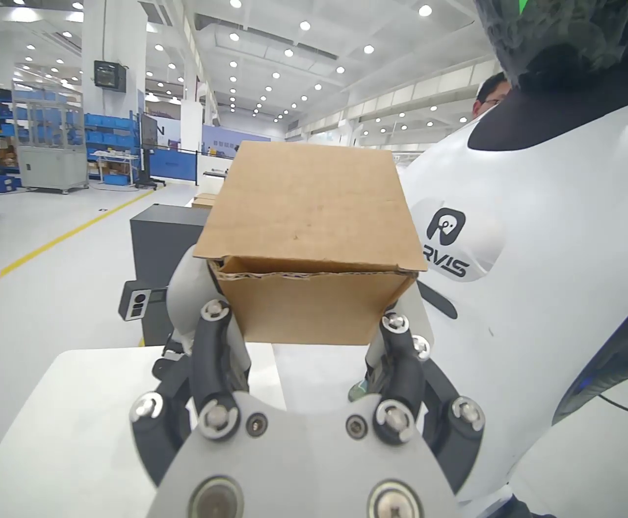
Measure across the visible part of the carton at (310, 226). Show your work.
Real size ≈ 10.7 cm
Opposite edges: (307, 344), (313, 145)
Apparent size = √((313 - 307)² + (344 - 145)²) = 199 px
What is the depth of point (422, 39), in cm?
509.9
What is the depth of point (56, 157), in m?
4.05
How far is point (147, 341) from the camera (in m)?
1.25
